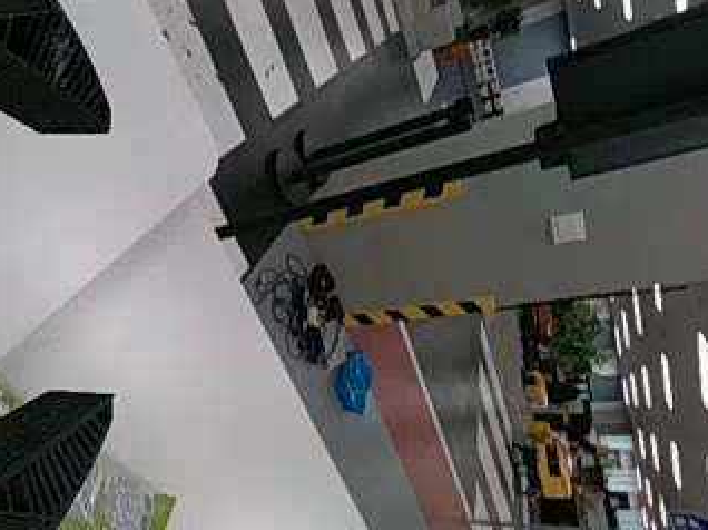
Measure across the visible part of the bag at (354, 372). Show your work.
True size ≈ 32.2 cm
Edge pixels: (354, 350), (354, 413)
Size in pixels = 413 - 350 = 63 px
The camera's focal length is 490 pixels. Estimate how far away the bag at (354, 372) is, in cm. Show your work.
Depth = focal length · true size / size in pixels = 490 · 32.2 / 63 = 250.4 cm
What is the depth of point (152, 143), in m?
0.50
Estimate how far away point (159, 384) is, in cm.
50.5
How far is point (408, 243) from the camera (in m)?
2.32
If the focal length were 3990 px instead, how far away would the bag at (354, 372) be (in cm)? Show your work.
Depth = focal length · true size / size in pixels = 3990 · 32.2 / 63 = 2039.3 cm
